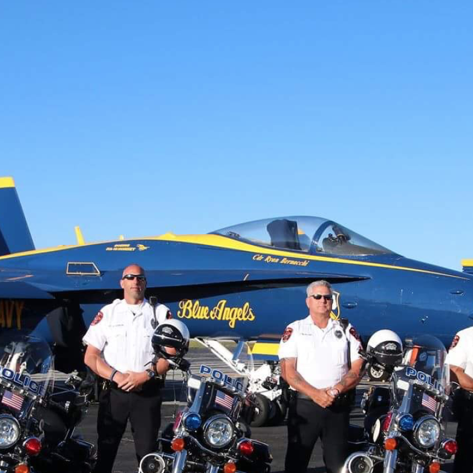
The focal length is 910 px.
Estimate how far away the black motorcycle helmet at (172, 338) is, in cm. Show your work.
Endpoints: (175, 318), (175, 363)
Real size ~ 28.7 cm
Size in the image = 363 - 318 = 45 px
Depth = focal length * real size / size in the image = 910 * 28.7 / 45 = 580.4 cm
